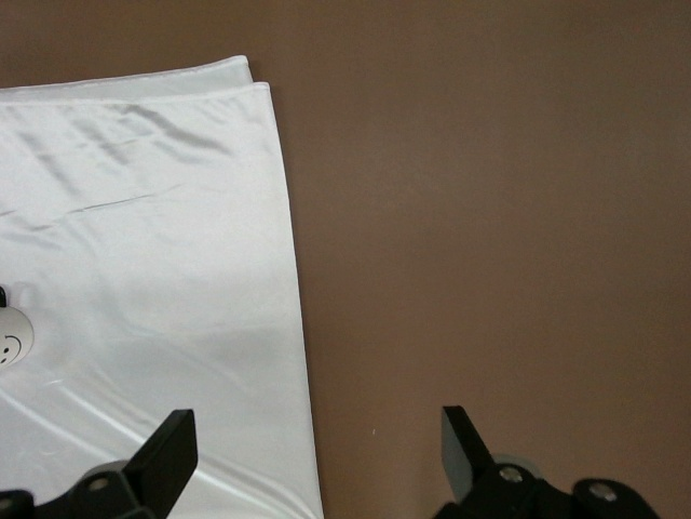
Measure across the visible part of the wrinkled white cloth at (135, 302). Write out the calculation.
Real size ≈ 39.7 cm
Edge pixels: (25, 314), (297, 285)
Size in the image = √((297 - 25)² + (314 - 285)²) = 274 px
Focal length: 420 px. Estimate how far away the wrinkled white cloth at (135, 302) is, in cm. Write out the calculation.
Distance = focal length · real size / size in the image = 420 · 39.7 / 274 = 60.9 cm
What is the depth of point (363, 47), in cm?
58.3
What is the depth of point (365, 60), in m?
0.58
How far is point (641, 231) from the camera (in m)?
0.63
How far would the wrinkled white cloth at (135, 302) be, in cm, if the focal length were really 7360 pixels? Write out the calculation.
Distance = focal length · real size / size in the image = 7360 · 39.7 / 274 = 1066.4 cm
